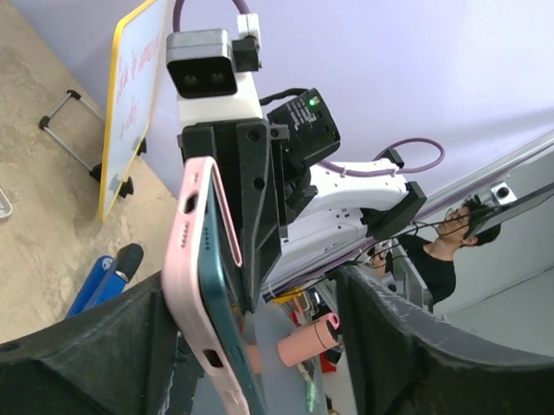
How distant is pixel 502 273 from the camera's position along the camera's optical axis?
9.739 ft

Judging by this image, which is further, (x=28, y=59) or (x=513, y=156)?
(x=513, y=156)

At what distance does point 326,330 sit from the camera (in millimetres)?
852

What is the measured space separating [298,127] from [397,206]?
273mm

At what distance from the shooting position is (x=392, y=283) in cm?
102.5

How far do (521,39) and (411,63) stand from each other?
217 millimetres

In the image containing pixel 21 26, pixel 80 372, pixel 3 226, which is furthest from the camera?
pixel 21 26

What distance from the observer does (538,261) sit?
291.7cm

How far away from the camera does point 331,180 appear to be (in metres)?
0.456

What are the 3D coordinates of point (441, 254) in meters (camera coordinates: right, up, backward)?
(0.816, -0.234, -1.823)

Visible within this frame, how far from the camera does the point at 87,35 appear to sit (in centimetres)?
70.1

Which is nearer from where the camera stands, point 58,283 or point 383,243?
point 58,283

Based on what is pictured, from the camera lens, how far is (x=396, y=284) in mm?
1025

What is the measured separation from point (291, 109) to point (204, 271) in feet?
0.794

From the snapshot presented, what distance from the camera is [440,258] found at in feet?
6.017

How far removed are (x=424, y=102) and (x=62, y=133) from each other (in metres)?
0.684

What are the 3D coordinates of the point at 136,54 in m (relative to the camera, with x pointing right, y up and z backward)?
(-0.190, 0.207, -0.502)

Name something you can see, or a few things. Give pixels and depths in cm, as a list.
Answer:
- teal phone (215, 277): 11.7 cm
- pink case (183, 259): 11.5 cm
